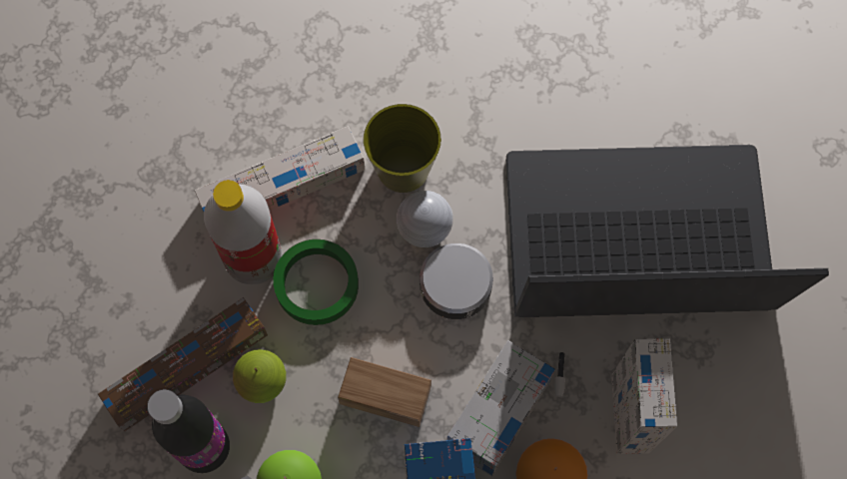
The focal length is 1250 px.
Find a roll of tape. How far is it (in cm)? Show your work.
Pixel: (305, 251)
Endpoints: (305, 240), (326, 323)
Size in pixels = √((326 − 305)² + (323 − 240)²) = 86 px
True size ≈ 10.3 cm
Distance from the camera = focal length × true size ÷ size in pixels = 1250 × 10.3 ÷ 86 = 149.7 cm
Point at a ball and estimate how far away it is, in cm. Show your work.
Pixel: (424, 219)
Endpoints: (397, 219), (452, 219)
Size in pixels = 452 − 397 = 55 px
True size ≈ 6.5 cm
Distance from the camera = focal length × true size ÷ size in pixels = 1250 × 6.5 ÷ 55 = 147.7 cm
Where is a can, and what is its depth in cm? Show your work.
Pixel: (455, 280)
Endpoints: (456, 243), (456, 318)
Size in pixels = 318 − 243 = 75 px
True size ≈ 8.8 cm
Distance from the camera = focal length × true size ÷ size in pixels = 1250 × 8.8 ÷ 75 = 146.7 cm
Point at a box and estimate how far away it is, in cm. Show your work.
Pixel: (501, 405)
Endpoints: (474, 393), (524, 423)
Size in pixels = √((524 − 474)² + (423 − 393)²) = 58 px
True size ≈ 6.2 cm
Distance from the camera = focal length × true size ÷ size in pixels = 1250 × 6.2 ÷ 58 = 133.6 cm
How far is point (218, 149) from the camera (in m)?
1.525
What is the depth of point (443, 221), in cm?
143.5
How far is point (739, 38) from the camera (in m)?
1.577
